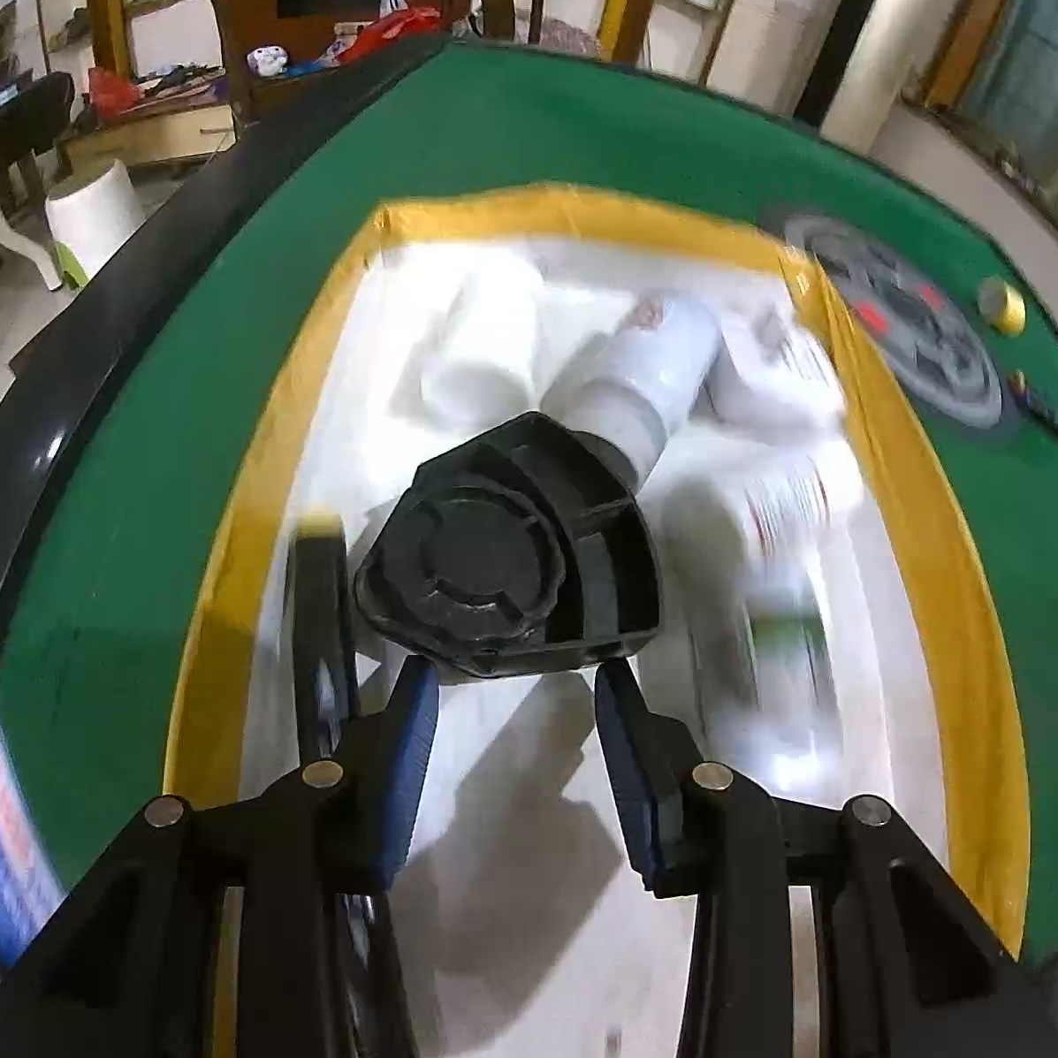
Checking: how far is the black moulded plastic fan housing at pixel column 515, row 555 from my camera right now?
10.6cm
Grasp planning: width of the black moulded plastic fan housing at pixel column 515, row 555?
6.0cm
